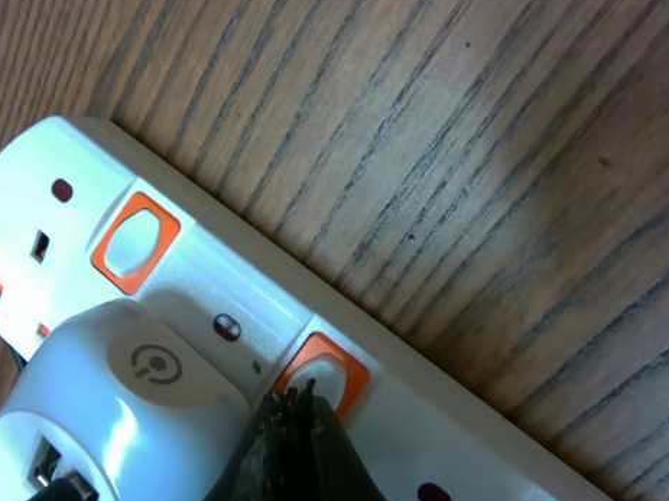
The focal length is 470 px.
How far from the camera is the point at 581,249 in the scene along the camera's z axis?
9.9 cm

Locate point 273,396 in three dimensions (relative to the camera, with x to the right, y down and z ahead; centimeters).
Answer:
(-1.2, 2.8, 9.1)

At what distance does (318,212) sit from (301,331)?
0.102ft

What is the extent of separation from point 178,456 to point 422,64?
0.090 metres

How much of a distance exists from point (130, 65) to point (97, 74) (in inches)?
0.49

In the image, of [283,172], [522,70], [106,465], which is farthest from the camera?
[283,172]

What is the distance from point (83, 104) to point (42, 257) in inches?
1.88

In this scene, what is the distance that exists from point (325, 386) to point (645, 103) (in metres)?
0.083

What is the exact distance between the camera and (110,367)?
0.078 meters

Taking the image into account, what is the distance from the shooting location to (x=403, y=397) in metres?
0.096

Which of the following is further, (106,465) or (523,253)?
(523,253)

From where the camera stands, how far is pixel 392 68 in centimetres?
10.4

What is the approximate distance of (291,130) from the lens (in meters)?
0.115

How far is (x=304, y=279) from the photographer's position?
11.2 centimetres

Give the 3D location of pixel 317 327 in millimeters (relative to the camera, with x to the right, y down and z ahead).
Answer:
(-4, 16, 100)

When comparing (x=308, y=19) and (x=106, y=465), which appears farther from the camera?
(x=308, y=19)

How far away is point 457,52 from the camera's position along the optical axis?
0.100 meters

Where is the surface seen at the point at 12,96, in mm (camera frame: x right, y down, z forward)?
(-103, -49, 142)

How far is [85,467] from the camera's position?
0.074 m

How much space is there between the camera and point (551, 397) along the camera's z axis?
107 millimetres

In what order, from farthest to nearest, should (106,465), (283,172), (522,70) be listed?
(283,172)
(522,70)
(106,465)

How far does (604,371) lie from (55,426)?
0.107 metres
